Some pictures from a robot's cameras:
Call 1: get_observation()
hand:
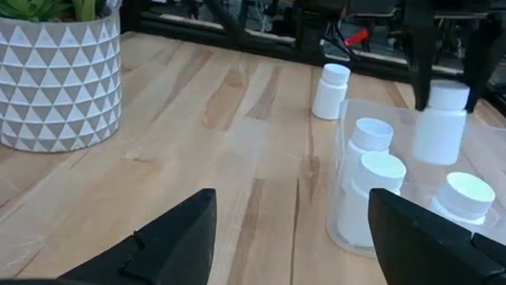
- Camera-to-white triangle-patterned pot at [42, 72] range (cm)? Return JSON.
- {"value_cm": 31.2}
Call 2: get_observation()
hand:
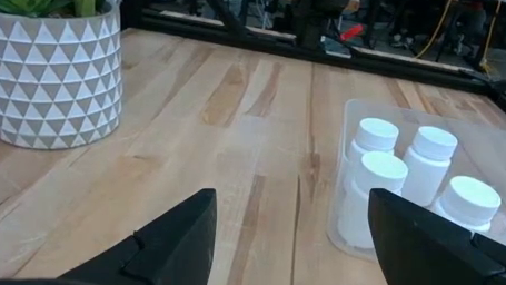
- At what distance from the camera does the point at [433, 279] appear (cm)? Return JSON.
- {"value_cm": 7.2}
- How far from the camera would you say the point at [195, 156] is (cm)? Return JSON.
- {"value_cm": 38.3}
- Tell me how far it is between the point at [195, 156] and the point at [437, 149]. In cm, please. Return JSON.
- {"value_cm": 23.5}
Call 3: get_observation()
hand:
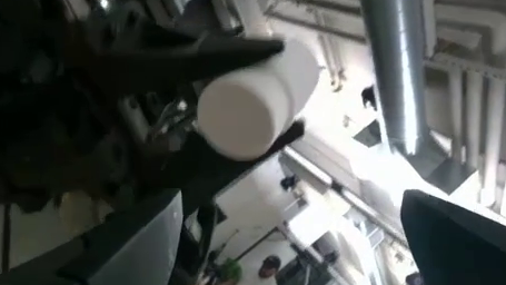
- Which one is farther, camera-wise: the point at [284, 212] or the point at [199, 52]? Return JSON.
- {"value": "point at [284, 212]"}
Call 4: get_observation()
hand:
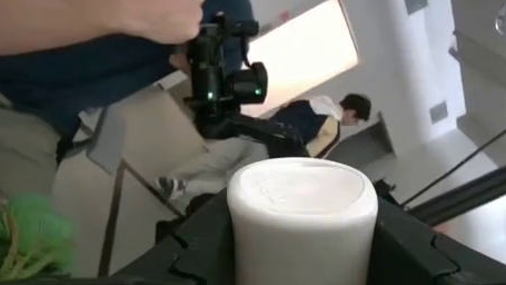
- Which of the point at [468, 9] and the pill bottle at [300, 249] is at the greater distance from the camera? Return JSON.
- {"value": "point at [468, 9]"}
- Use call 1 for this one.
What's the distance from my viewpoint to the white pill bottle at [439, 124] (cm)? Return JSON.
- {"value_cm": 30.3}
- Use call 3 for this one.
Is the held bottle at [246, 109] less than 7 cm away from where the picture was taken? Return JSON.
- {"value": false}
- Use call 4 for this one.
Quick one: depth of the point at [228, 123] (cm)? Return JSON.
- {"value_cm": 34.5}
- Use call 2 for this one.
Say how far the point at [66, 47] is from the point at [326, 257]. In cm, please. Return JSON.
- {"value_cm": 27.7}
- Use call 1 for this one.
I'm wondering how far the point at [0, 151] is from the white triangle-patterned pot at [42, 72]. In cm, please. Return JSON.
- {"value_cm": 9.9}
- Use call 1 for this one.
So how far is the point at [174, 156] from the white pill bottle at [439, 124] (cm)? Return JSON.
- {"value_cm": 25.8}
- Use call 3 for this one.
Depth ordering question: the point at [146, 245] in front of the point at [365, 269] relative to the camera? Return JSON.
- {"value": true}
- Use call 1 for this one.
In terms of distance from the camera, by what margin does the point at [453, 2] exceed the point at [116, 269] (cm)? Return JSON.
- {"value_cm": 20.8}
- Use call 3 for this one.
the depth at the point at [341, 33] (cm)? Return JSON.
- {"value_cm": 314.9}
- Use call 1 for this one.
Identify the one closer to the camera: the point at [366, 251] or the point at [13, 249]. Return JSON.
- {"value": "point at [13, 249]"}
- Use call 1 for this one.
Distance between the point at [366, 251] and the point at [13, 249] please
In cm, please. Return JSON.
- {"value_cm": 26.4}
